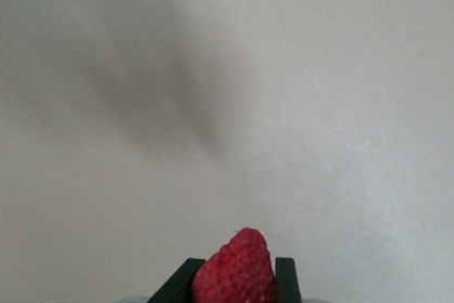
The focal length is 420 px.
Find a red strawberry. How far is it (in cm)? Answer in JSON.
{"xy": [235, 284], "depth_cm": 12.9}
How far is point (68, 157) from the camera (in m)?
0.232
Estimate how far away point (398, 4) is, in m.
0.221
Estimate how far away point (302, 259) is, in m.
0.263
